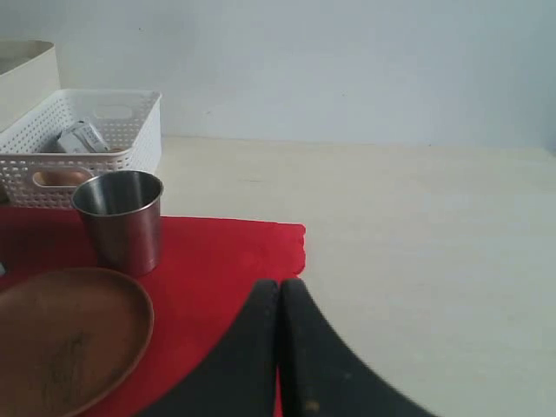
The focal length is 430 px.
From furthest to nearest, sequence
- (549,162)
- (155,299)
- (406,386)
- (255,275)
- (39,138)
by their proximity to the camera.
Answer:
(549,162)
(39,138)
(255,275)
(155,299)
(406,386)

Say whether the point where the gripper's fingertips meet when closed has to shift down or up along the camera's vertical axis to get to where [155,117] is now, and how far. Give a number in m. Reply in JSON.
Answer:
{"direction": "up", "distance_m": 0.132}

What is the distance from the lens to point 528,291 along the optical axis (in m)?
0.411

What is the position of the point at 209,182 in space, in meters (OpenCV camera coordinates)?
(-0.090, -0.013, 0.573)

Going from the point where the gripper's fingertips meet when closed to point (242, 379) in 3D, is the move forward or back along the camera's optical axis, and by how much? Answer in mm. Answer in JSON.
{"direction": "back", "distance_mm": 49}

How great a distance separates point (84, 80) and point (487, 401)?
0.652 metres

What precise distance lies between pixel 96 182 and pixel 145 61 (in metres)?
0.300

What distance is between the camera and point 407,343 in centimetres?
35.5

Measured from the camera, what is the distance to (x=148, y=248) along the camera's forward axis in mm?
389

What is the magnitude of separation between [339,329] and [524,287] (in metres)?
0.194

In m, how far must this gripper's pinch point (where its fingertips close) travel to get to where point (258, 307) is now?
0.024

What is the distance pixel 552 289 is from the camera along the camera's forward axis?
414 millimetres

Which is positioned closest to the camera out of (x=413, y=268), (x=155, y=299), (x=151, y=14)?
(x=155, y=299)

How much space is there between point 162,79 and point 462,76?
441mm

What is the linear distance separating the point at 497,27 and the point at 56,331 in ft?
2.053

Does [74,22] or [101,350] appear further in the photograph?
[74,22]

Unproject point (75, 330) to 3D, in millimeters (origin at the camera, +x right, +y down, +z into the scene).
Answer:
(-159, 110, 340)

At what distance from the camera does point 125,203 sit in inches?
16.43

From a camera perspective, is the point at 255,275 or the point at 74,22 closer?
the point at 255,275

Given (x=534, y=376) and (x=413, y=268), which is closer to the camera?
(x=534, y=376)

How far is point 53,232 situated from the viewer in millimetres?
444

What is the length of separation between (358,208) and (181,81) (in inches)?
13.09

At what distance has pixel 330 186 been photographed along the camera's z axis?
57.4 cm

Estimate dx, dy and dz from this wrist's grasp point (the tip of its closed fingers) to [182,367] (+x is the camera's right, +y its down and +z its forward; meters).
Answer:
(-0.070, 0.095, 0.195)

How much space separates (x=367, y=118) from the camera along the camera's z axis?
66.8 centimetres

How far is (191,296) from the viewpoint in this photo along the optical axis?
375 mm

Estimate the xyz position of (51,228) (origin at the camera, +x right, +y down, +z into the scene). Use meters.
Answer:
(-0.234, 0.038, 0.448)
